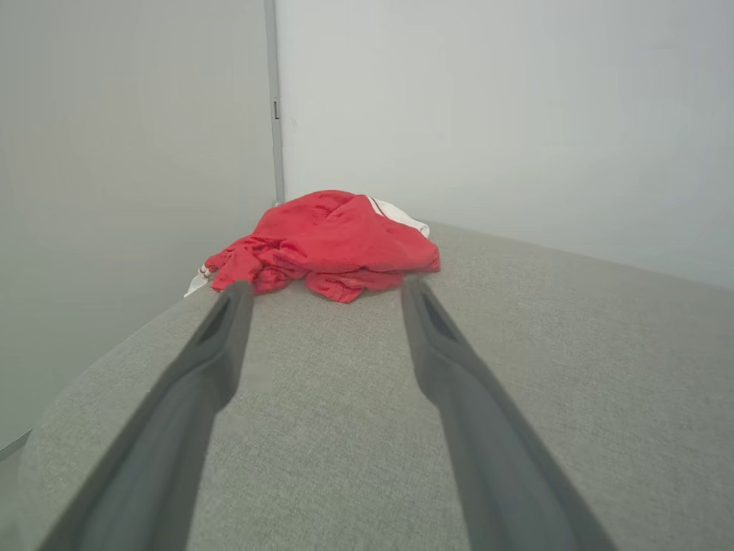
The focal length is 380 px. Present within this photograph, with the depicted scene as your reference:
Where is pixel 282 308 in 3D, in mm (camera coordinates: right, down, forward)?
(-81, 31, 351)

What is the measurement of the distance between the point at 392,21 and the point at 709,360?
655 mm

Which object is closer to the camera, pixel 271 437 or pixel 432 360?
pixel 432 360

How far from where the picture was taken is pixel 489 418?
0.065m

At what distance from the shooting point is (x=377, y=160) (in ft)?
2.527

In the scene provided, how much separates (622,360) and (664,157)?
1.404 ft

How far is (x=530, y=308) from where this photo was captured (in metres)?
0.363

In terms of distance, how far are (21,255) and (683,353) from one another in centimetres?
73.5

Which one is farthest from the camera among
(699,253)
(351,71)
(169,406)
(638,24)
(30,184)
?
(351,71)

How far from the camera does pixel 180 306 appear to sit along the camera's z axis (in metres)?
0.377

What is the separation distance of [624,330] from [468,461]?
348 millimetres

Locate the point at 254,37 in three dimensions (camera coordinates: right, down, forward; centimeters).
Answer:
(-21.7, -46.1, 68.7)

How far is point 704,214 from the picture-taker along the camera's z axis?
57.3 centimetres

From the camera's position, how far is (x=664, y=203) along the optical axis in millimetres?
590

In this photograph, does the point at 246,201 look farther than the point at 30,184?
Yes

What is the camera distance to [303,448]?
0.779ft

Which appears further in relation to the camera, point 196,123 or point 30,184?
point 196,123

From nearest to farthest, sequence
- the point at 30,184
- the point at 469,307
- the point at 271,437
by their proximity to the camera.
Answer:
the point at 271,437, the point at 469,307, the point at 30,184

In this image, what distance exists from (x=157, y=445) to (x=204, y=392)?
15mm

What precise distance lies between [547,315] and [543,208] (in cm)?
38.1

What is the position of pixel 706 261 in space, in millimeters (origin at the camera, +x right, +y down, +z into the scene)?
(532, -22, 596)

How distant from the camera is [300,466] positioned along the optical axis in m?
0.228

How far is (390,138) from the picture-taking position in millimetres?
736
